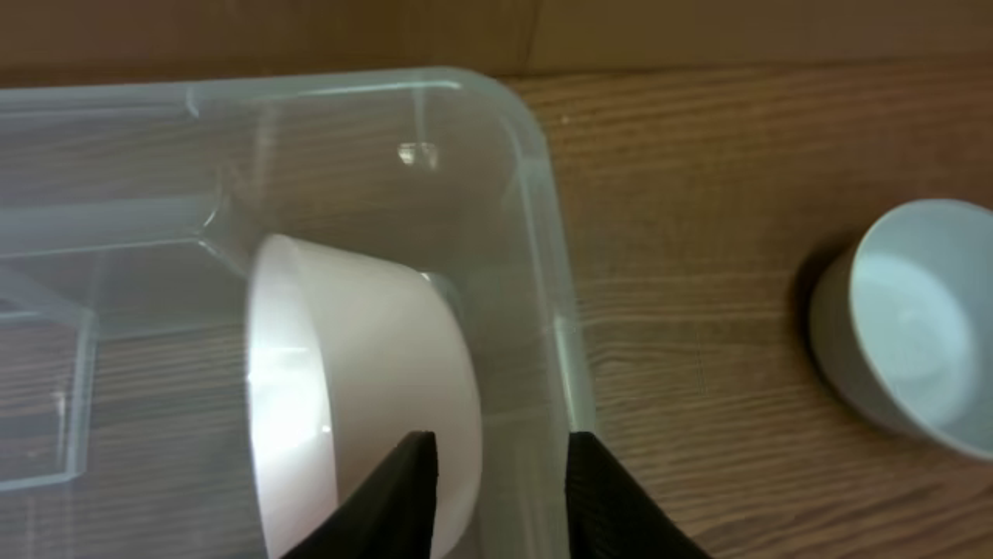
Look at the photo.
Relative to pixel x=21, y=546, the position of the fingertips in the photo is higher.
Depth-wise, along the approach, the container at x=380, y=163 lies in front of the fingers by 86mm.
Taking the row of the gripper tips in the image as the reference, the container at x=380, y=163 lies above it.
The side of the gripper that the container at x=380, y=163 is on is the left.
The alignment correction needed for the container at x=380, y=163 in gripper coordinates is 35mm left and 38mm up.
